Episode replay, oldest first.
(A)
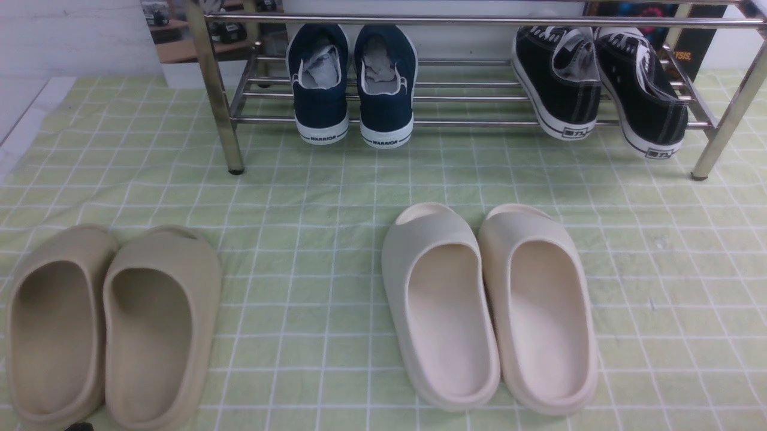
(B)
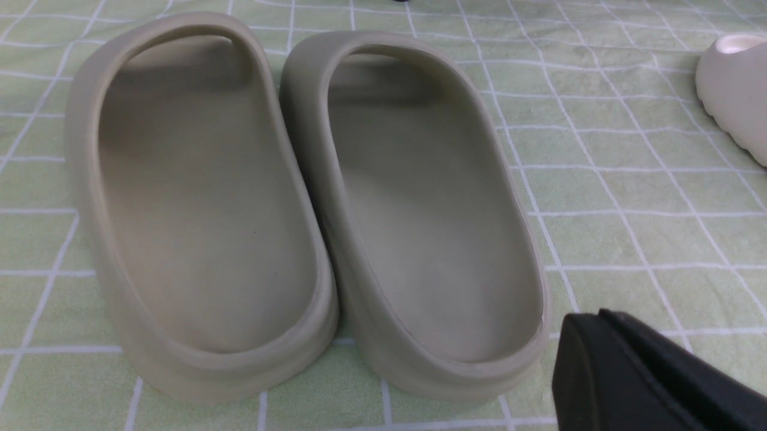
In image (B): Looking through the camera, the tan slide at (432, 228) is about 261 millimeters away.
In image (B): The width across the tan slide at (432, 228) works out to 93 millimeters.
